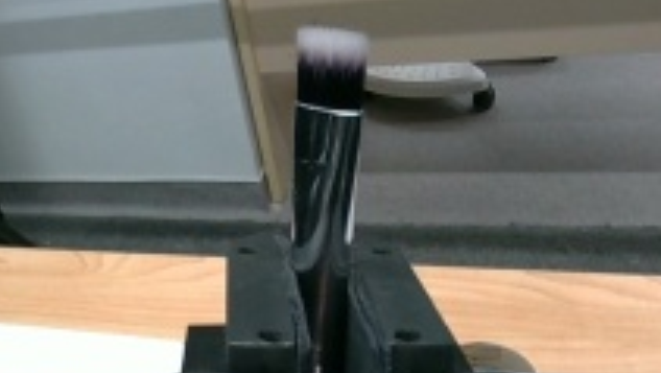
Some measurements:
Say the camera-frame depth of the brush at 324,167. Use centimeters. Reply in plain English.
Roughly 9 centimetres from the viewpoint.
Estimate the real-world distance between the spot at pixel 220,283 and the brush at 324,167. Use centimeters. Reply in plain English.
It's about 34 centimetres.
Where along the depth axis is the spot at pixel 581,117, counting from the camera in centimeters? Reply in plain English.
Estimated at 176 centimetres.
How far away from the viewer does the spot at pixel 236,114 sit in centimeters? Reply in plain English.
Its depth is about 149 centimetres.
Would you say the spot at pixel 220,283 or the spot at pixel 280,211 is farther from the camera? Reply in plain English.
The spot at pixel 280,211.
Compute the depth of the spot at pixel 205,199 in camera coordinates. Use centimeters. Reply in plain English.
It's about 161 centimetres away.
